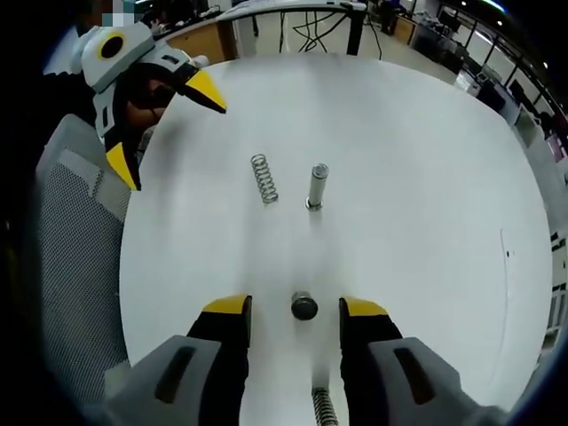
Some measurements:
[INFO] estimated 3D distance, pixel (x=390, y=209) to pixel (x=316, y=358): 16.2cm
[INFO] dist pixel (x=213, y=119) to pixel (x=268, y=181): 14.3cm
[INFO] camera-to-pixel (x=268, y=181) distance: 18.7cm
